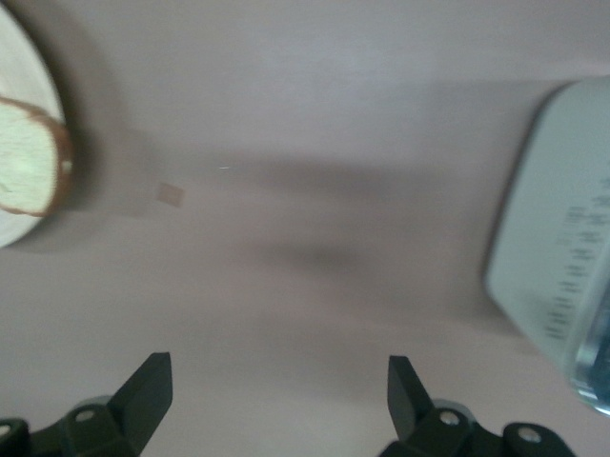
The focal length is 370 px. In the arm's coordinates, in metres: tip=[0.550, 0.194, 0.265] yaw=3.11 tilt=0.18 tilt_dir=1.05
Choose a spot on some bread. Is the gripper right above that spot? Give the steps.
Bread: at (29, 157)
Going straight down, the gripper lands at: (315, 218)
Gap right in the picture ≈ -0.319 m
Gap up in the picture ≈ 0.073 m
Picture right, in the arm's axes = (cos(yaw), sin(yaw)) = (cos(3.11), sin(3.11)) = (-1.000, 0.032)
Picture up, in the arm's axes = (-sin(yaw), cos(yaw)) = (-0.032, -1.000)
Move = gap right · picture right + gap up · picture up = -0.319 · (-1.000, 0.032) + 0.073 · (-0.032, -1.000) = (0.317, -0.083) m
New position = tip + move = (0.550, 0.194) + (0.317, -0.083) = (0.867, 0.111) m
Length of the move = √(0.317² + (-0.083)²) = 0.328 m
Lined up (within 0.02 m)? 0.328 ≥ 0.02, so no
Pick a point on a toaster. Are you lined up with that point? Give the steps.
Toaster: at (559, 287)
Going straight down, the gripper lands at: (315, 218)
Gap right in the picture ≈ 0.197 m
Gap up in the picture ≈ -0.020 m
Picture right, in the arm's axes = (cos(yaw), sin(yaw)) = (cos(3.11), sin(3.11)) = (-1.000, 0.032)
Picture up, in the arm's axes = (-sin(yaw), cos(yaw)) = (-0.032, -1.000)
Move = gap right · picture right + gap up · picture up = 0.197 · (-1.000, 0.032) + (-0.020) · (-0.032, -1.000) = (-0.196, 0.026) m
New position = tip + move = (0.550, 0.194) + (-0.196, 0.026) = (0.354, 0.220) m
Length of the move = √((-0.196)² + 0.026²) = 0.198 m
Lined up (within 0.02 m)? 0.198 ≥ 0.02, so no
